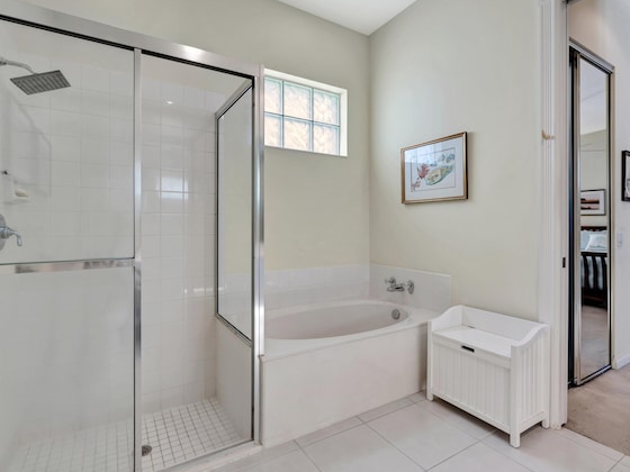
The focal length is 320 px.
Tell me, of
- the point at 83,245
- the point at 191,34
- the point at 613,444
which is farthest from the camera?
the point at 191,34

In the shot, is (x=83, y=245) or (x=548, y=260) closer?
(x=83, y=245)

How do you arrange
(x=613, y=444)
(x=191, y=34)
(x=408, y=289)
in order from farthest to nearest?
(x=408, y=289), (x=191, y=34), (x=613, y=444)

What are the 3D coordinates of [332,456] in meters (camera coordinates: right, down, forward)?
(0.08, 1.11, 1.61)

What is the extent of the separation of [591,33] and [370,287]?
252 centimetres

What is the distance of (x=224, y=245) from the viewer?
220 centimetres

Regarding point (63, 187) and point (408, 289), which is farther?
point (408, 289)

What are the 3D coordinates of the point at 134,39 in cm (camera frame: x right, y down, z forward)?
(-77, -83, 134)

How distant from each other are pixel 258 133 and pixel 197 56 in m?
0.43

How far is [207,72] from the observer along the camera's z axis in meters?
2.00

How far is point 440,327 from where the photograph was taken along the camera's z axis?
2.14 m

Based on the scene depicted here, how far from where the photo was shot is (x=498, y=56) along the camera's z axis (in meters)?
2.10

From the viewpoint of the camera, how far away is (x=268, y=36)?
2508mm

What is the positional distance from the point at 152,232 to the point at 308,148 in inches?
57.8

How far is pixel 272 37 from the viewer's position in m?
2.53

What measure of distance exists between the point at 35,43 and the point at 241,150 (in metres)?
0.98

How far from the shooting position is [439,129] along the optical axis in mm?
2477

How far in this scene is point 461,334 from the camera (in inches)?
81.2

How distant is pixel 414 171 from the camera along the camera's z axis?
8.72 ft

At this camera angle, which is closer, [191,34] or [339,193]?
[191,34]

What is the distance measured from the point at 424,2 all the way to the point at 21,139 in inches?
112

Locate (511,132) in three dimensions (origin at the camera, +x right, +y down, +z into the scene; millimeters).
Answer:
(1219, -648, 2036)

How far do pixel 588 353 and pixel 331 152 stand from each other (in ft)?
8.42
